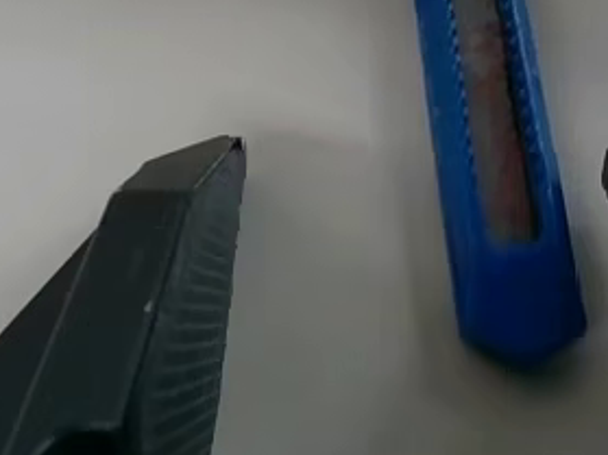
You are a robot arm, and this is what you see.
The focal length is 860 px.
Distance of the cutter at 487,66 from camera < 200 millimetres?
yes
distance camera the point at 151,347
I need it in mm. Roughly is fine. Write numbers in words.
sixty-five millimetres
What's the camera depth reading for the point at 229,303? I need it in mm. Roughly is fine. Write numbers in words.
one hundred one millimetres
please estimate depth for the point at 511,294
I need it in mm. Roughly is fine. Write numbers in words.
ninety-nine millimetres
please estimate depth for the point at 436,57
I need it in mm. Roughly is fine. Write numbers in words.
one hundred thirteen millimetres
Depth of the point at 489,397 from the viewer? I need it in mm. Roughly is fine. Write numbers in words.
ninety-seven millimetres
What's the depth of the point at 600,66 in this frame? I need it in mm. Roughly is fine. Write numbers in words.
one hundred twenty millimetres
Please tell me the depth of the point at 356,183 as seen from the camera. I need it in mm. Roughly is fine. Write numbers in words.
one hundred ten millimetres
